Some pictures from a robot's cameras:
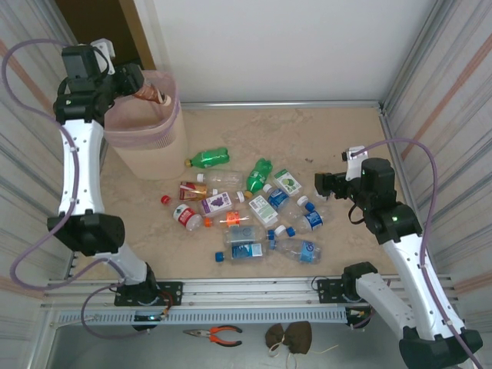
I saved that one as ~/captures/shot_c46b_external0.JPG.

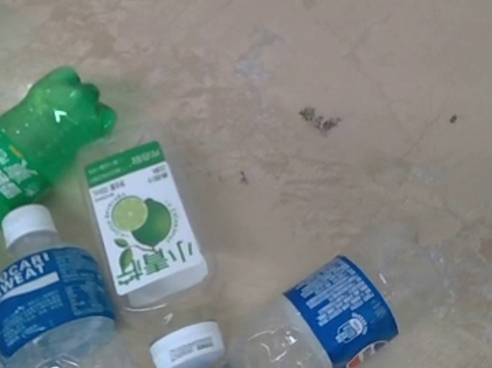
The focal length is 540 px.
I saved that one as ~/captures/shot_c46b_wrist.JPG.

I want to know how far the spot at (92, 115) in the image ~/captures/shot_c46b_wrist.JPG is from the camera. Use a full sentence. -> The z-distance from the camera to the spot at (92, 115) in the image ~/captures/shot_c46b_wrist.JPG is 37.2 cm.
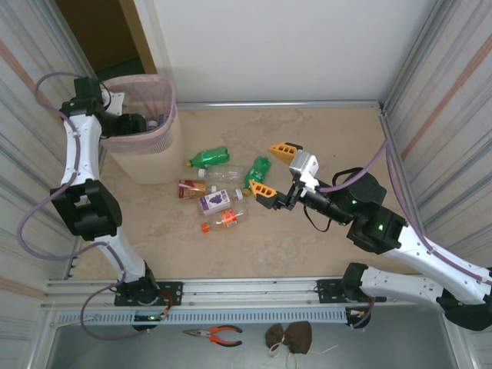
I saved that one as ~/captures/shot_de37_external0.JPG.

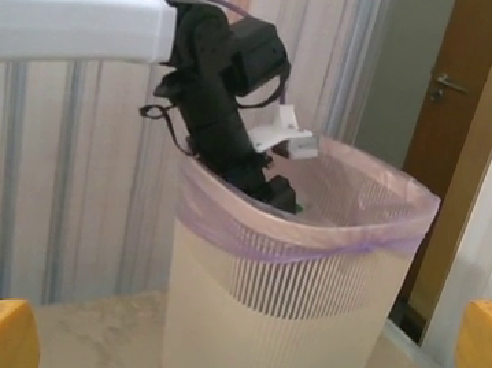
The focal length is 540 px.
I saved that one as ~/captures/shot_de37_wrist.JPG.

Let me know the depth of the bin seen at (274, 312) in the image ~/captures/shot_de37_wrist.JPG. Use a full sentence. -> The range from the camera to the bin seen at (274, 312) in the image ~/captures/shot_de37_wrist.JPG is 51.7 cm.
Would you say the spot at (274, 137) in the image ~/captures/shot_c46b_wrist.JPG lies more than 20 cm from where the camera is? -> Yes.
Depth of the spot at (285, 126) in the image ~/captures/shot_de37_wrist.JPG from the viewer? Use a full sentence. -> Seen from the camera, the spot at (285, 126) in the image ~/captures/shot_de37_wrist.JPG lies at a depth of 59.5 cm.
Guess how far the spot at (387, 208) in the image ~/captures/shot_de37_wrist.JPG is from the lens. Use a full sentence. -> The camera is separated from the spot at (387, 208) in the image ~/captures/shot_de37_wrist.JPG by 63.9 cm.
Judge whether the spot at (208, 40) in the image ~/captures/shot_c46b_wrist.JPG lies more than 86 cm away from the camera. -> No.
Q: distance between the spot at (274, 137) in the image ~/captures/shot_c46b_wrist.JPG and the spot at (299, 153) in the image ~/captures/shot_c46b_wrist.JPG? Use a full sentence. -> The vector from the spot at (274, 137) in the image ~/captures/shot_c46b_wrist.JPG to the spot at (299, 153) in the image ~/captures/shot_c46b_wrist.JPG has a length of 2.3 cm.
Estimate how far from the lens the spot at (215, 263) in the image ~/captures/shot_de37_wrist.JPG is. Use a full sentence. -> The depth of the spot at (215, 263) in the image ~/captures/shot_de37_wrist.JPG is 53.7 cm.
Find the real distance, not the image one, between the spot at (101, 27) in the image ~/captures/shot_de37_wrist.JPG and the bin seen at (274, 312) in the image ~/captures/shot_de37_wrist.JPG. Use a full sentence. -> The 3D distance between the spot at (101, 27) in the image ~/captures/shot_de37_wrist.JPG and the bin seen at (274, 312) in the image ~/captures/shot_de37_wrist.JPG comes to 29.8 cm.
